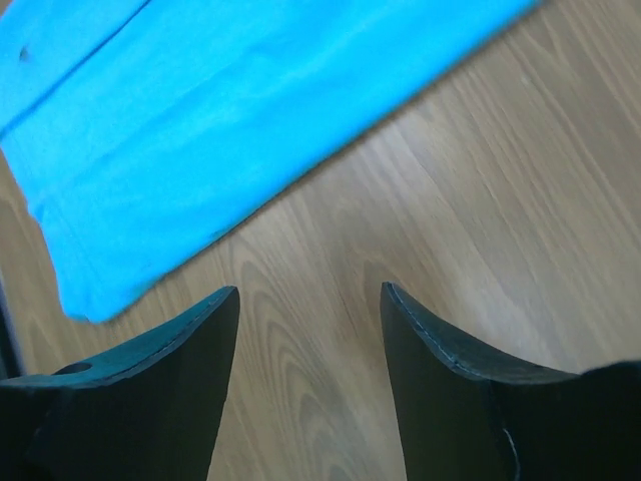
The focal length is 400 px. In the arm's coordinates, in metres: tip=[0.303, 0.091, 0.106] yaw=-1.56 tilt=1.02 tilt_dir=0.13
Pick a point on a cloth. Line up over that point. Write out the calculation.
Cloth: pixel (156, 117)
Spot straight below the gripper: (342, 295)
Offset right in the picture: about -0.124 m
Offset up in the picture: about 0.120 m
Picture right, in the arm's axes = (cos(yaw), sin(yaw)) = (cos(-1.56), sin(-1.56)) = (0.011, -1.000)
Picture up, in the arm's axes = (-sin(yaw), cos(yaw)) = (1.000, 0.011)
Move = offset right * picture right + offset up * picture up = -0.124 * (0.011, -1.000) + 0.120 * (1.000, 0.011) = (0.119, 0.125) m
Goal = tip + move = (0.303, 0.091) + (0.119, 0.125) = (0.422, 0.216) m
Distance to move = sqrt(0.119^2 + 0.125^2) = 0.173 m
Lined up before the move (within 0.02 m)? 0.173 >= 0.02, so no
